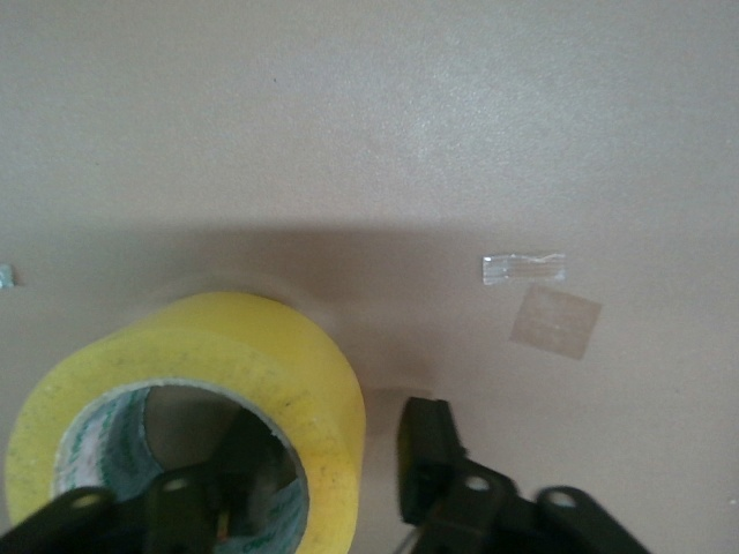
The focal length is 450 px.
Operator: Point to any tape, then give the depth in centimeters.
Robot: (x=218, y=345), 12 centimeters
